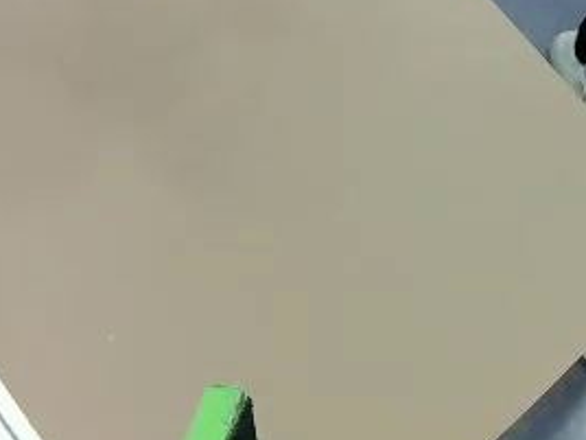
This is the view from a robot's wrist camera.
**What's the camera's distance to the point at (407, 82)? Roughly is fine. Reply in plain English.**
The z-distance from the camera to the point at (407, 82) is 0.75 m.

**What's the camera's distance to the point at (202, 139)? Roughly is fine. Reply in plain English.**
The z-distance from the camera to the point at (202, 139) is 0.71 m.

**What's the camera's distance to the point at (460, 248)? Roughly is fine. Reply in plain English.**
The z-distance from the camera to the point at (460, 248) is 0.70 m.

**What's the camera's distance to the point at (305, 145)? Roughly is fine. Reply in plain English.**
The z-distance from the camera to the point at (305, 145) is 0.72 m.

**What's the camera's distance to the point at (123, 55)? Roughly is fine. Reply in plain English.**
The z-distance from the camera to the point at (123, 55) is 0.73 m.

